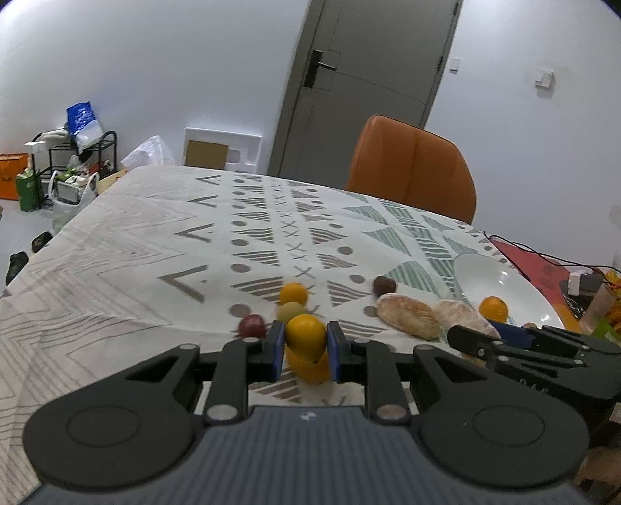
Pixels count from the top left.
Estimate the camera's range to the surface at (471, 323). 0.20 m
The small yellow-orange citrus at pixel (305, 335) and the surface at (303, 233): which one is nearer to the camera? The small yellow-orange citrus at pixel (305, 335)
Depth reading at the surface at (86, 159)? 1.30 m
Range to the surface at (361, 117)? 1.56 m
